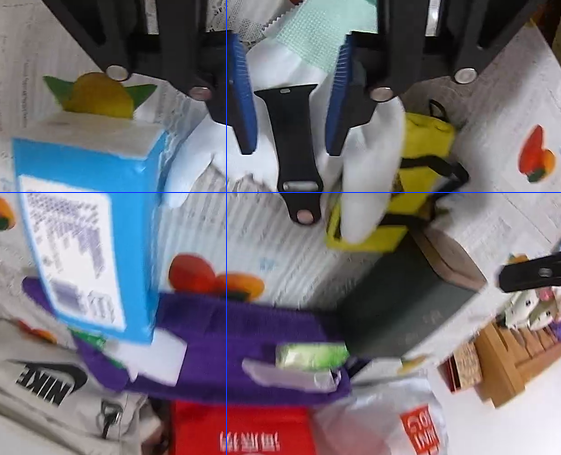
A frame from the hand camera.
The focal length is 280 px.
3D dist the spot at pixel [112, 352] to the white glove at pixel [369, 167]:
25.8 cm
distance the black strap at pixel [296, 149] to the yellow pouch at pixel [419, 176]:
8.9 cm
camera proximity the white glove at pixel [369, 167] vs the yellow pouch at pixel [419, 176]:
The white glove
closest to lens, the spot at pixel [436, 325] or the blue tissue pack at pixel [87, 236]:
The blue tissue pack at pixel [87, 236]
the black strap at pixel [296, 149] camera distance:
15.2 cm
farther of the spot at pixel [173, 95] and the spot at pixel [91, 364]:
The spot at pixel [91, 364]
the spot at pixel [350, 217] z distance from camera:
15.7 cm
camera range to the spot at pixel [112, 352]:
20.5 cm
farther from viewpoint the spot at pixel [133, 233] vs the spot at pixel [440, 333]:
The spot at pixel [440, 333]
